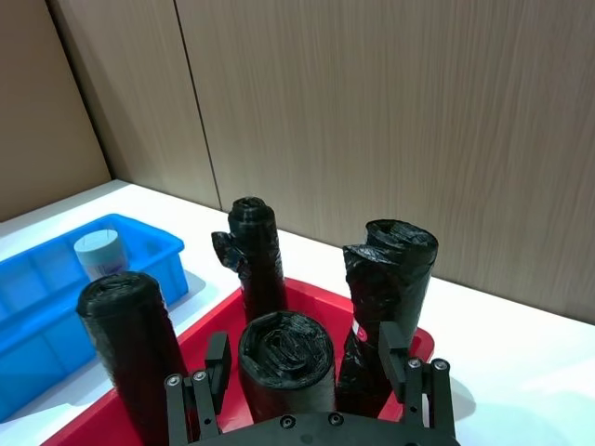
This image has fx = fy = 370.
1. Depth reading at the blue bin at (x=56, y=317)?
34.1cm.
